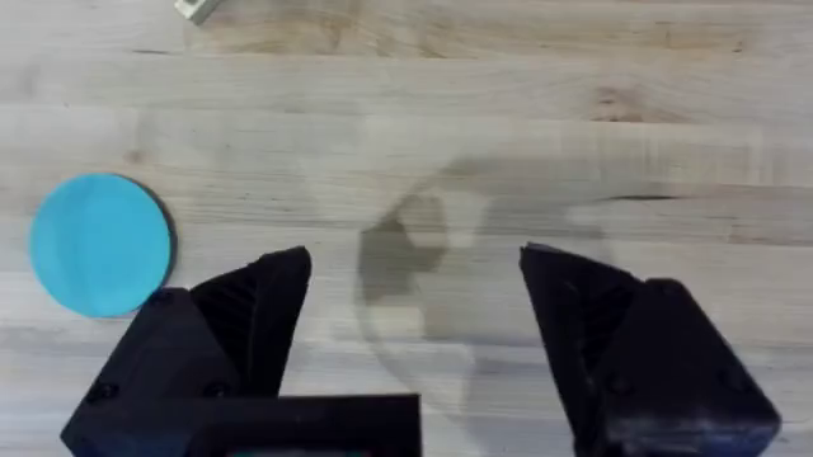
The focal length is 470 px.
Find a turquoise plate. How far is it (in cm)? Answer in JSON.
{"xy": [100, 244], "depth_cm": 37.4}
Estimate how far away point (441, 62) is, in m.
0.362
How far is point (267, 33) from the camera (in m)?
0.367
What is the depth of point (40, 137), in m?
0.377
